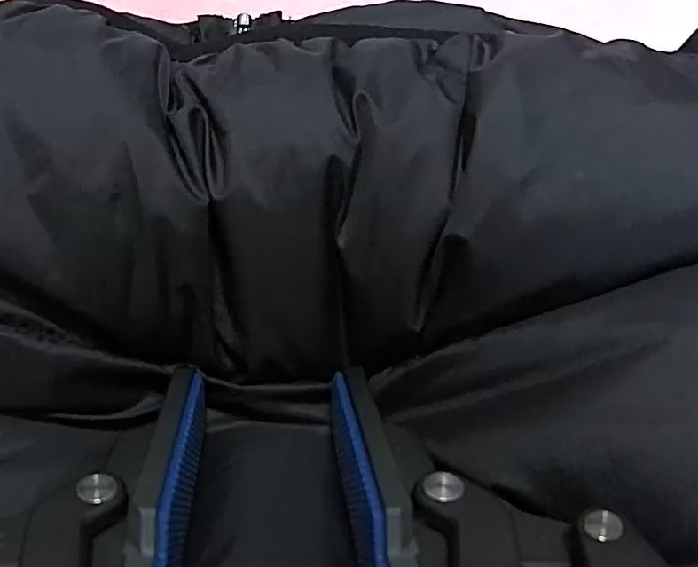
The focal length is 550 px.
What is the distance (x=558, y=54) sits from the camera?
130 millimetres

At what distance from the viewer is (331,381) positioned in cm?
11.8

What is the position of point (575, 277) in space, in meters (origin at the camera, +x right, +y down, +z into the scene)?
(0.051, -0.001, 0.115)

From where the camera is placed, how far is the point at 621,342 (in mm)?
110

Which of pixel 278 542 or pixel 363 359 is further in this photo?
pixel 363 359

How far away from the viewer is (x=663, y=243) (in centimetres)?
11.5

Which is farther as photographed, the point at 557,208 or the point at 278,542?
the point at 557,208

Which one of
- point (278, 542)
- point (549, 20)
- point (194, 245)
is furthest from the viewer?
point (549, 20)

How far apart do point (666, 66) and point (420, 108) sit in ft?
0.263

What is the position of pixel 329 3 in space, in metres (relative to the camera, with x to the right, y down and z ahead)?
(-0.009, -0.193, 0.339)

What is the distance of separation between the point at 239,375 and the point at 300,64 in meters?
0.078

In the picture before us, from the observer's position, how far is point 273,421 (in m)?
0.124

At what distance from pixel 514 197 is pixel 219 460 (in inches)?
3.40

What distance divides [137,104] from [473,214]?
0.267 feet

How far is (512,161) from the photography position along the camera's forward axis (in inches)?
4.60

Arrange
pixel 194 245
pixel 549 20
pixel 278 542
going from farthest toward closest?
pixel 549 20, pixel 194 245, pixel 278 542

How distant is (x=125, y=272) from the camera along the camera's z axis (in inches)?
4.28

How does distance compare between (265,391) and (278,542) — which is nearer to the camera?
(278,542)

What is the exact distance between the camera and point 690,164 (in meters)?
0.115

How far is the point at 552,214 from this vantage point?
113 millimetres

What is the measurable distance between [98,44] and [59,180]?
4.5 cm

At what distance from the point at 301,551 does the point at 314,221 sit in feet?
0.221

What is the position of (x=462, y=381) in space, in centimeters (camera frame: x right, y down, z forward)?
(2.6, 2.2, 11.8)
